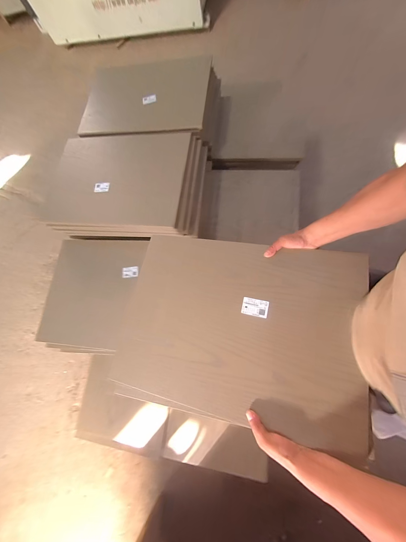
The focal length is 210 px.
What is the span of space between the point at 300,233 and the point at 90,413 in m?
1.017

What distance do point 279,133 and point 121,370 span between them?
1602 millimetres

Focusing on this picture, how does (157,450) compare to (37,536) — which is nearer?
(157,450)

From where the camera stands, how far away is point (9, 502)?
1068mm

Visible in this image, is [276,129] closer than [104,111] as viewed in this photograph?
No

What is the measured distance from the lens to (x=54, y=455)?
1.116m

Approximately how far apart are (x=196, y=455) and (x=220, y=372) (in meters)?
0.575

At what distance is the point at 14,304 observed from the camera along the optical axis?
1380 millimetres

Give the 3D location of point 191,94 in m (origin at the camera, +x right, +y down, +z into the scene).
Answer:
(-0.052, -0.771, 0.923)

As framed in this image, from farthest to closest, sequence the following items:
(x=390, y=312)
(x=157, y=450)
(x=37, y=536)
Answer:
(x=37, y=536) → (x=157, y=450) → (x=390, y=312)

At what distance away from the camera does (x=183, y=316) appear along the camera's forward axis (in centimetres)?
53.8

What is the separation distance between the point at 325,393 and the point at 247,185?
2.659ft

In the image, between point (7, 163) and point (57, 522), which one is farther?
point (7, 163)

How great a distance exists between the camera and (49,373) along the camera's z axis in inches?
49.13

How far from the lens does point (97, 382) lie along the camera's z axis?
0.861m

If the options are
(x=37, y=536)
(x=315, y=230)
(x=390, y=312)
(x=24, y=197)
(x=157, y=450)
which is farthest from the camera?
(x=24, y=197)

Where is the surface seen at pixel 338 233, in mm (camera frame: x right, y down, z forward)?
(303, -83, 471)

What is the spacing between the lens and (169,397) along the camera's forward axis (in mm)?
493

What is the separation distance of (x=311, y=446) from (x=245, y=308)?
0.934 feet

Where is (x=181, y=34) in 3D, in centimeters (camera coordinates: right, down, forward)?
(-16.7, -185.8, 166.3)

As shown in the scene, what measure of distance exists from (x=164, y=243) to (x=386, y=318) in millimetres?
509

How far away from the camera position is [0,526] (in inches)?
40.86

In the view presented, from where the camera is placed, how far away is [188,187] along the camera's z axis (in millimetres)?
881
